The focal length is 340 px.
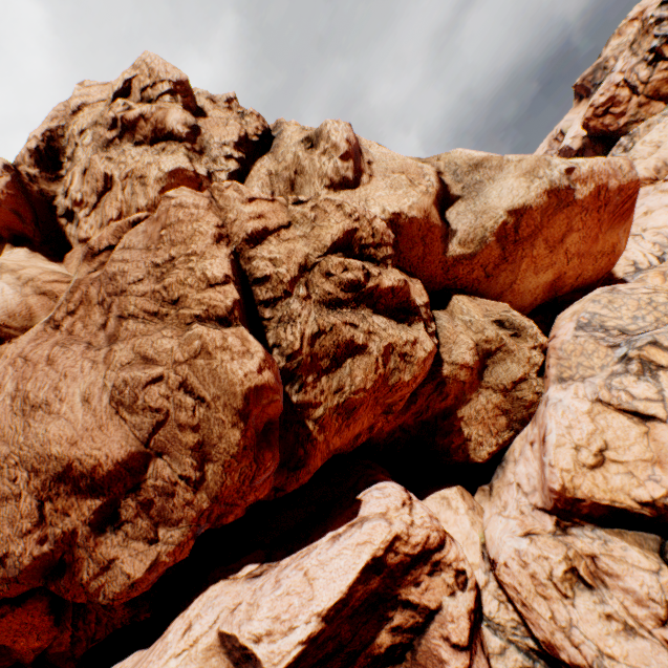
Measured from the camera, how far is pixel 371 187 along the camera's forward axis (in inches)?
435

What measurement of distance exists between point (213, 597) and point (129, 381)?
589 centimetres

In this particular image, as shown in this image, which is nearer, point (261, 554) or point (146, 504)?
point (146, 504)

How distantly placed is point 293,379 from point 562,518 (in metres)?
7.41

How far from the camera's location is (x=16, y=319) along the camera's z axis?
11.4m

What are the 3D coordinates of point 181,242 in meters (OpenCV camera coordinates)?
(-3.75, -2.26, 8.27)

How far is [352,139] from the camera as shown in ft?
35.8

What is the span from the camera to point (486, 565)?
10008mm

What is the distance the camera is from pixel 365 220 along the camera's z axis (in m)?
9.36

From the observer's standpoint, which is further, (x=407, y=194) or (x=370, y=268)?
(x=407, y=194)

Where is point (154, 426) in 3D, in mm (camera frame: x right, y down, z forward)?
(-3958, 2031, 7405)

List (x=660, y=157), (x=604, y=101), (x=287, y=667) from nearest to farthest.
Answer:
(x=287, y=667) < (x=660, y=157) < (x=604, y=101)

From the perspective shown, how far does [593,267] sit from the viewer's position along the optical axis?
12095 mm

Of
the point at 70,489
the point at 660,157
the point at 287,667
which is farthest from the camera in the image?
the point at 660,157

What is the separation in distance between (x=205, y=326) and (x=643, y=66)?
9405 centimetres

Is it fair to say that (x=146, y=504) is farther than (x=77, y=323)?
No

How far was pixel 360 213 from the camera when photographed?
9353 mm

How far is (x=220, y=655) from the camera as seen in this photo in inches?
288

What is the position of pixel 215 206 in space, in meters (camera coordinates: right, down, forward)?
(-3.09, -3.34, 8.73)

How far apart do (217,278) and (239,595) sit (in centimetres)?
773

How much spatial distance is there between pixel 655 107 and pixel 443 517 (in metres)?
89.8

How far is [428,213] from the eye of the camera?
10.5 meters

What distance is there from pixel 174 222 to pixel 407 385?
745 centimetres
